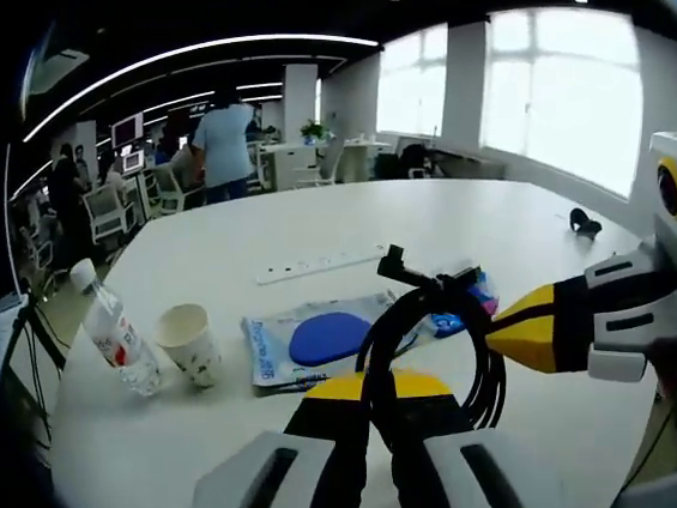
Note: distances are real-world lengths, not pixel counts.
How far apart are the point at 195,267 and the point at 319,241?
0.281 m

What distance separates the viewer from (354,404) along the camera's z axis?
0.077 meters

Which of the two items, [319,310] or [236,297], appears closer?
[319,310]

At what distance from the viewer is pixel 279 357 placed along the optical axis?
27.9 cm

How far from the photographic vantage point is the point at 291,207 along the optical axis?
78.0cm

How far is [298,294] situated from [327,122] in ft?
21.782

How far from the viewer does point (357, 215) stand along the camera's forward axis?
705 mm

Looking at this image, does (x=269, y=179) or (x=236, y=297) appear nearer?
(x=236, y=297)

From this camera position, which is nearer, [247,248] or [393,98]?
[247,248]

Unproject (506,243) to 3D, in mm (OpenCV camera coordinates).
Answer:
(424, -31, 544)

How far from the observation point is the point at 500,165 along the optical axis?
6.681ft

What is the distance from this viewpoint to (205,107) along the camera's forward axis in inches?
95.95

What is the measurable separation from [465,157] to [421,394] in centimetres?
257.5

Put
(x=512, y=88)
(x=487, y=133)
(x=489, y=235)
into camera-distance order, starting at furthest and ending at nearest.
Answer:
(x=487, y=133) > (x=512, y=88) > (x=489, y=235)

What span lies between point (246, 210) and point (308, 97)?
5340mm

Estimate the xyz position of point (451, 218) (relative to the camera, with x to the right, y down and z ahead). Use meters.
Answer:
(0.327, -0.107, 0.685)

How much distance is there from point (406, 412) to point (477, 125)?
118.87 inches

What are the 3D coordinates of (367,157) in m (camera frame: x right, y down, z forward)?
(0.346, -1.243, 3.088)

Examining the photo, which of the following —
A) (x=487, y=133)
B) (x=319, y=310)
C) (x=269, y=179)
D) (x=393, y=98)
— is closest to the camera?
(x=319, y=310)

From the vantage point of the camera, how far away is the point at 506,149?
2.026 m

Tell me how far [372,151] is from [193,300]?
3.136 metres

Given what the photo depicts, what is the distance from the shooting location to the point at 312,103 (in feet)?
16.333

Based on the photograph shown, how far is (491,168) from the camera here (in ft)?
6.637
